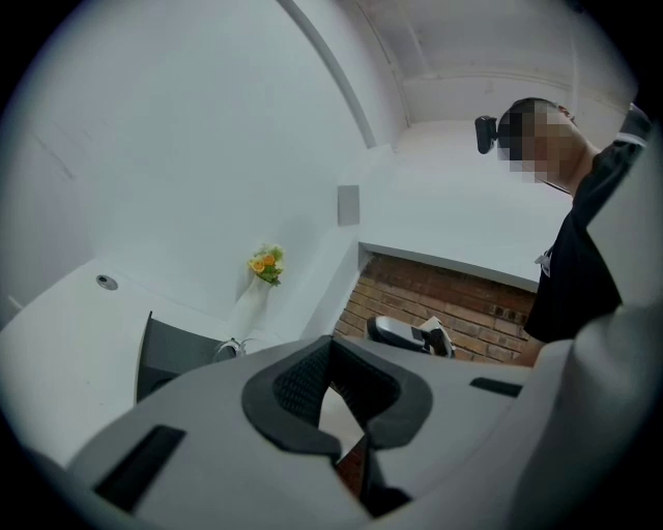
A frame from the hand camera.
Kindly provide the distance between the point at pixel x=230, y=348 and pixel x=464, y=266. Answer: About 843 mm.
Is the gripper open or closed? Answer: The gripper looks open, with a gap between its dark padded sides.
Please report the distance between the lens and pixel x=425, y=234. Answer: About 666 mm.
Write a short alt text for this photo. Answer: A tilted fisheye view of a white room with a flower arrangement, a brick-patterned surface and a person in dark clothing at the right.
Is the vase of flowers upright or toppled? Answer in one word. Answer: Upright
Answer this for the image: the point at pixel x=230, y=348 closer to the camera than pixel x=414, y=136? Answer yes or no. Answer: Yes.
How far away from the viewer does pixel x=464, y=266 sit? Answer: About 541 mm.
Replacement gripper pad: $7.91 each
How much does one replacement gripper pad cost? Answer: One replacement gripper pad costs $7.91.
